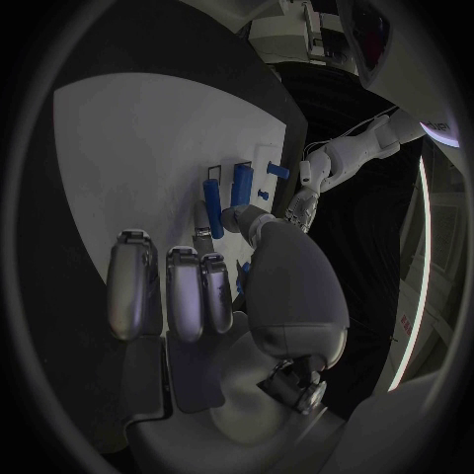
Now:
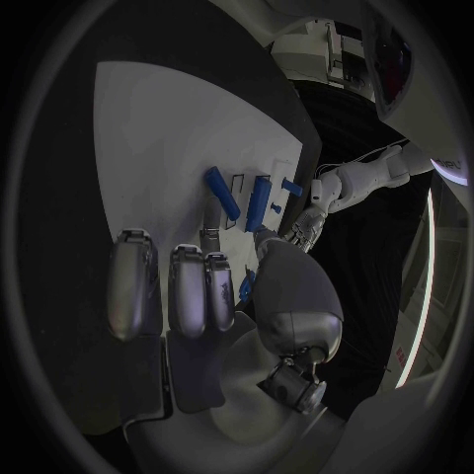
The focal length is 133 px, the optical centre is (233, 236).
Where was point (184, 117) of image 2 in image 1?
[146, 118]
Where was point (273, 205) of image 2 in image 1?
[260, 192]
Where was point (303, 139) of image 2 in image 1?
[287, 120]
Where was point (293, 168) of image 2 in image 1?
[279, 151]
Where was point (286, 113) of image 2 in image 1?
[264, 94]
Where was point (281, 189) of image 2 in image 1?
[267, 174]
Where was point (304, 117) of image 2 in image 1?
[285, 96]
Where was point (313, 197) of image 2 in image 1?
[303, 180]
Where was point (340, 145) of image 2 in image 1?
[326, 122]
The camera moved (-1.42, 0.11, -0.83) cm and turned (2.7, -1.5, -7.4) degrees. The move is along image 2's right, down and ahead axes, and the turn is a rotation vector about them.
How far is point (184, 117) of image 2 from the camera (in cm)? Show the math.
In image 1: (146, 118)
Lens distortion: too large to triangulate
Depth ≈ 8.4 cm
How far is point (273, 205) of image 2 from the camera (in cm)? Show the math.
In image 1: (260, 192)
Lens distortion: too large to triangulate
Depth ≈ 25.9 cm
